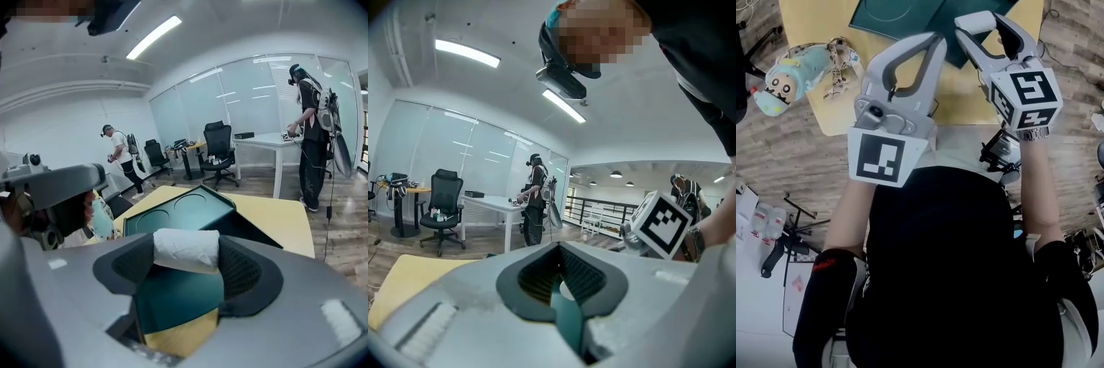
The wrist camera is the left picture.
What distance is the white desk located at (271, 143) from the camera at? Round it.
3 feet

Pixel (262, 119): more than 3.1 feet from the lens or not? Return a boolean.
true

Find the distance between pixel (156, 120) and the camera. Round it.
10 feet

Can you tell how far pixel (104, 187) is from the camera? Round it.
4 feet

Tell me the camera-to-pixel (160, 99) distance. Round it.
8 feet

